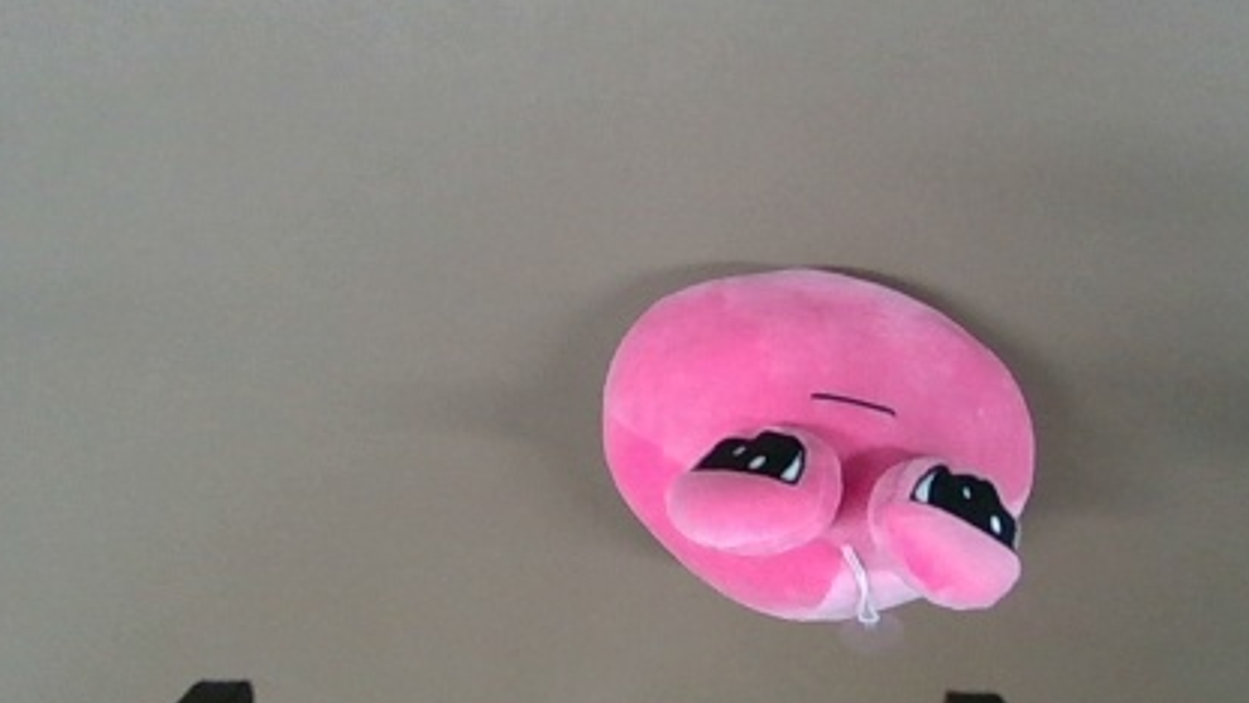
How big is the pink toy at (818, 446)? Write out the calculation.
True size ≈ 18.3 cm
Endpoints: (604, 446), (1031, 446)
Size in pixels = 1031 − 604 = 427 px
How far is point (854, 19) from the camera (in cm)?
51.8
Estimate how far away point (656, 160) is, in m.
0.546
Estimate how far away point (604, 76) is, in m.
0.538
